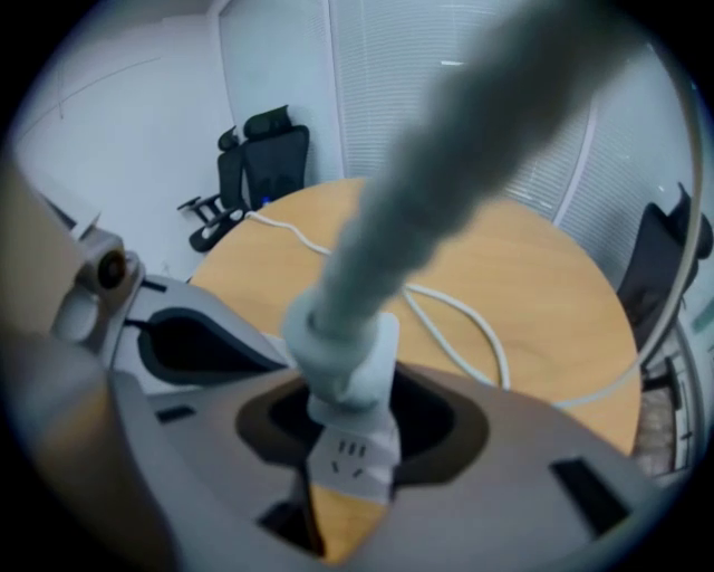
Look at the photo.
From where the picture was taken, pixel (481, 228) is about 0.306 meters away.
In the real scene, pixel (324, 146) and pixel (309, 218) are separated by 0.774 meters, point to point.
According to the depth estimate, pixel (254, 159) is 0.821 meters from the camera.
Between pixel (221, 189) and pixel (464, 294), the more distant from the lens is pixel (221, 189).
